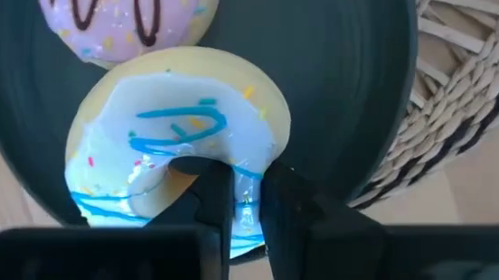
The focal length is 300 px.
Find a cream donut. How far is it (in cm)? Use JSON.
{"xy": [188, 102], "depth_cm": 9.0}
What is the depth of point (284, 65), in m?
0.146
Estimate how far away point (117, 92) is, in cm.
8.9
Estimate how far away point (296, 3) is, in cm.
14.0
